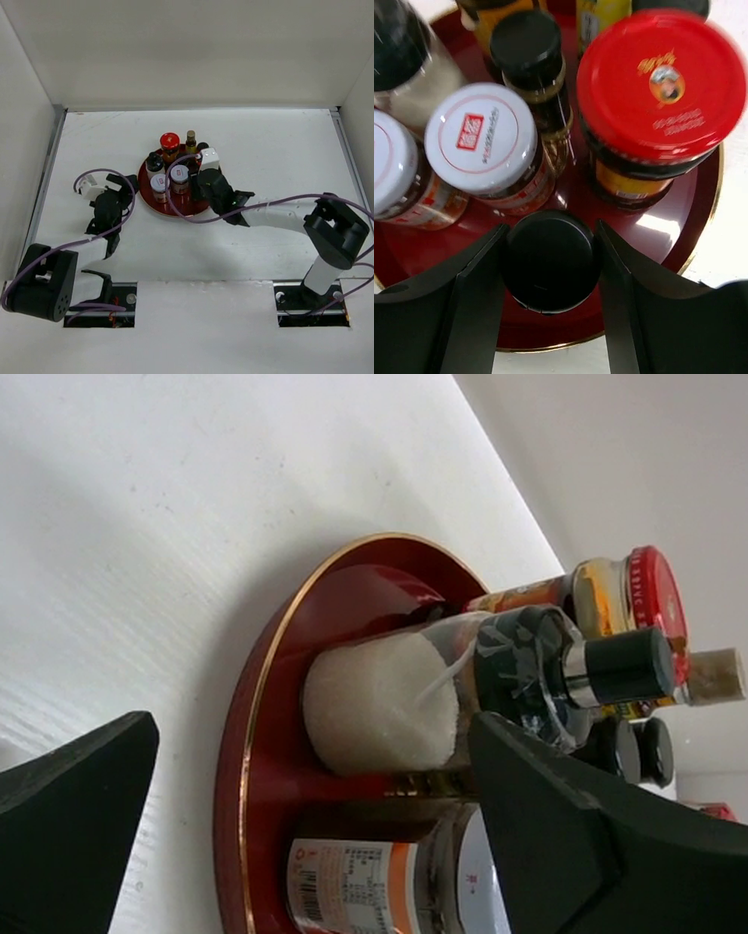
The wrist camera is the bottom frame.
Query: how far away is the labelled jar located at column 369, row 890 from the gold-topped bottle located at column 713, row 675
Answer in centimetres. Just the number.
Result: 21.8
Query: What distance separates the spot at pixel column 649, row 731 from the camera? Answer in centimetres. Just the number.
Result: 34.7
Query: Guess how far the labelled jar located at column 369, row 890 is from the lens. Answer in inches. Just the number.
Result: 8.0
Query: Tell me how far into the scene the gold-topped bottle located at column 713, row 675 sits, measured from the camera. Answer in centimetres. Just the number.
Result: 31.1
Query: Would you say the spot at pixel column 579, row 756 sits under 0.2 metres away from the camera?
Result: No
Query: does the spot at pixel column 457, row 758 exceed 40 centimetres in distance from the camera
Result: No
